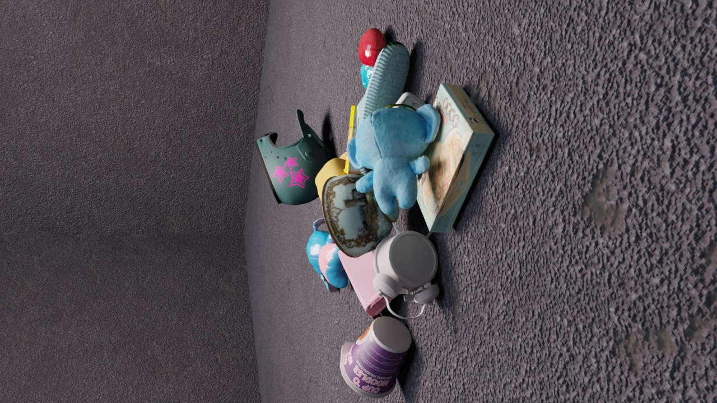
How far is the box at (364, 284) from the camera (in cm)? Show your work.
Edges: (345, 254), (371, 317)
Actual size ≈ 14.8 cm
Size in pixels = √((371 - 345)² + (317 - 254)²) = 68 px
Focal length ≈ 510 px
Distance from the camera = focal length × actual size / size in pixels = 510 × 14.8 / 68 = 111.0 cm
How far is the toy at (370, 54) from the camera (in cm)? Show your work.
Edges: (383, 34), (361, 83)
Actual size ≈ 11.8 cm
Size in pixels = √((383 - 361)² + (83 - 34)²) = 54 px
Distance from the camera = focal length × actual size / size in pixels = 510 × 11.8 / 54 = 111.4 cm
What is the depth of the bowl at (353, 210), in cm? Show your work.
Edges: (330, 178), (373, 249)
Actual size ≈ 15.2 cm
Size in pixels = √((373 - 330)² + (249 - 178)²) = 83 px
Distance from the camera = focal length × actual size / size in pixels = 510 × 15.2 / 83 = 93.4 cm
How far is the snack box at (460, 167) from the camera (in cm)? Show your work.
Edges: (461, 86), (434, 233)
Actual size ≈ 23.7 cm
Size in pixels = √((461 - 434)² + (233 - 86)²) = 149 px
Distance from the camera = focal length × actual size / size in pixels = 510 × 23.7 / 149 = 81.1 cm
